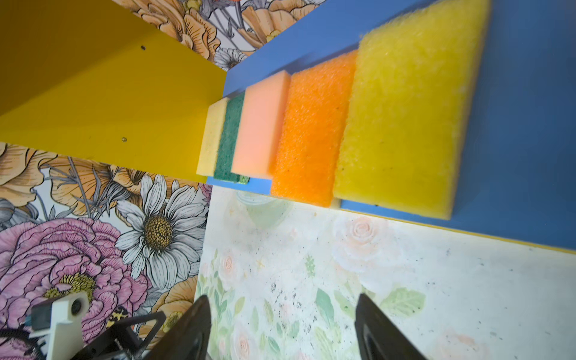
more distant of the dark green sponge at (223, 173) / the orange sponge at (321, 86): The dark green sponge
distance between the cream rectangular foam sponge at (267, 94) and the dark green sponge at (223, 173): 121 mm
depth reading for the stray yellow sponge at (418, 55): 123 mm
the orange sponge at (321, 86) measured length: 117 mm
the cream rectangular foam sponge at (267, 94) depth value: 217 mm
